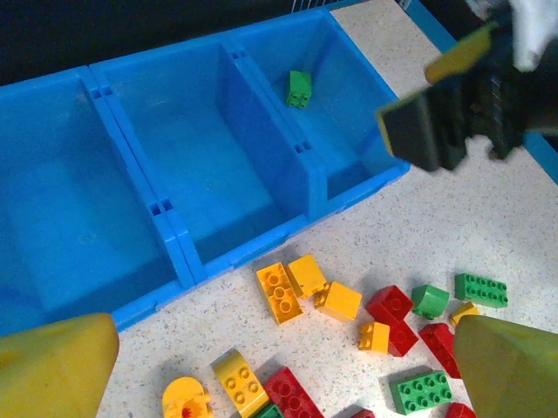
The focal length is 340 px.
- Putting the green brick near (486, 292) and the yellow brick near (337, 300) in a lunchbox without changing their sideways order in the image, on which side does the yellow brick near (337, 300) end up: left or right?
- left
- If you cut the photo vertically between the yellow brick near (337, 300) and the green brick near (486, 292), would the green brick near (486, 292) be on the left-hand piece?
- no
